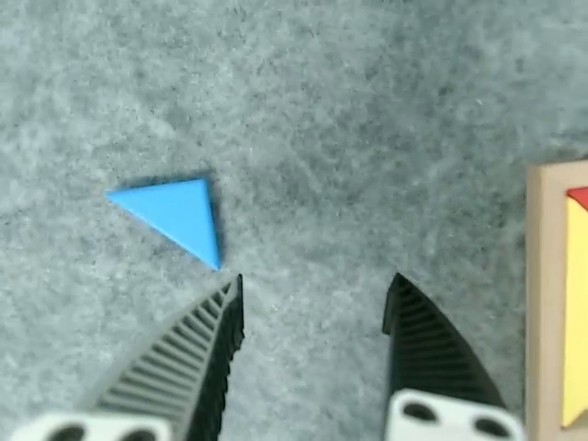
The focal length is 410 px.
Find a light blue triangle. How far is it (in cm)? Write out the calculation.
Position in the image: (175, 215)
Edges: (161, 233), (196, 180)
Apparent size = sqrt((196 - 161)**2 + (233 - 180)**2) = 64 px
Real size ~ 2.2 cm
Depth = focal length * real size / apparent size = 410 * 2.2 / 64 = 14.1 cm
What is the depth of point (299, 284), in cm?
15.6
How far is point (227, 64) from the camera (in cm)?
14.0
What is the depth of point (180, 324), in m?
0.100
